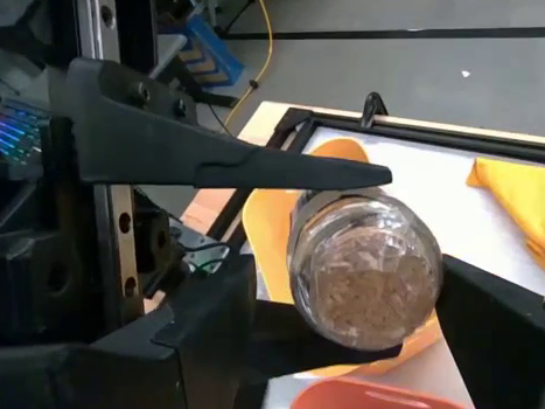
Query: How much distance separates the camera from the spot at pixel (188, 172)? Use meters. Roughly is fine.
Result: 0.10 metres
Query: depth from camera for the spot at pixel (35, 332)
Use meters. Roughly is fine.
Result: 0.10 metres
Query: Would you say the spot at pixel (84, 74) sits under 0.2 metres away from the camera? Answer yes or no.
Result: Yes
